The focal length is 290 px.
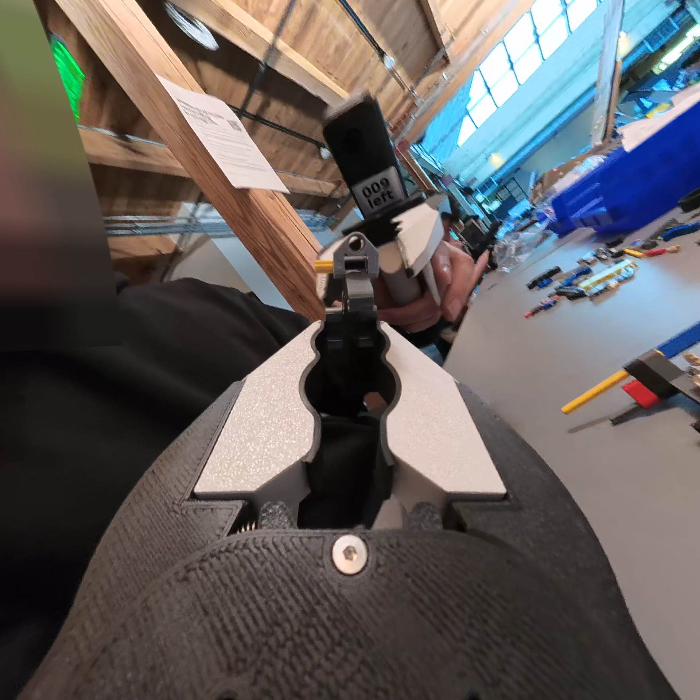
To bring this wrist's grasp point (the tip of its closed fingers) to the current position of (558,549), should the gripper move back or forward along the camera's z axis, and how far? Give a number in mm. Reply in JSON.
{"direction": "back", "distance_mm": 99}

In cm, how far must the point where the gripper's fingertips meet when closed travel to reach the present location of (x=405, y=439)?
8.7

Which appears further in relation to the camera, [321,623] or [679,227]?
[679,227]

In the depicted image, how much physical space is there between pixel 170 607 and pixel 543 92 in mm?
7046

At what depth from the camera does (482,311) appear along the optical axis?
64.9 cm

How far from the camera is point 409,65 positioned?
13.093 feet

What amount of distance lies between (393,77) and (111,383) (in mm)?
5329

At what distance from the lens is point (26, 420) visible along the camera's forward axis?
21.5 centimetres

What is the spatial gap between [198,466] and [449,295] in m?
0.213

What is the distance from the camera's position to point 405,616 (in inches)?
1.69

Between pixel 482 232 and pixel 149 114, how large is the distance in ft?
7.279

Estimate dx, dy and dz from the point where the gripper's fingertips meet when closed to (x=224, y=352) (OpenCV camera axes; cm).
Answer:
(-14.3, 1.7, 18.2)

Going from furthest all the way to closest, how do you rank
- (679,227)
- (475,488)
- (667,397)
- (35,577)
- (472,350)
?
(472,350), (679,227), (35,577), (667,397), (475,488)

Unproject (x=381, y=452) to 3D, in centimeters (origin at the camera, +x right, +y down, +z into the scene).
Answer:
(0.8, 2.6, 7.5)

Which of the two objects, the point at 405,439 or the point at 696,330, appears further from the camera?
the point at 696,330

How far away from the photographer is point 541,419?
20.7cm

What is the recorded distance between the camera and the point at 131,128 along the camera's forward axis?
2487 millimetres

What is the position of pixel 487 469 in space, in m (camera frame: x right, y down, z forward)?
(0.032, 0.027, 0.068)

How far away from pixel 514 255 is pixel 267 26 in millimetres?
3155

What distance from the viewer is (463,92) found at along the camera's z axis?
15.818 ft

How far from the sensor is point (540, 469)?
0.222 ft

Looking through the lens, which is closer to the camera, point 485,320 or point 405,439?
point 405,439

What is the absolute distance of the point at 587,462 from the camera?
154mm

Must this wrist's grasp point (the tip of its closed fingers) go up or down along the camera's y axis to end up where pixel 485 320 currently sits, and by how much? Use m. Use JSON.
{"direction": "up", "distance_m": 0.043}

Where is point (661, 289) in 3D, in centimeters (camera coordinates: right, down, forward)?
(26.8, -5.2, 25.3)

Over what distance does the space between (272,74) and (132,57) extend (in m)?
2.571

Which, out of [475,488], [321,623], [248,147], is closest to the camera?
[321,623]
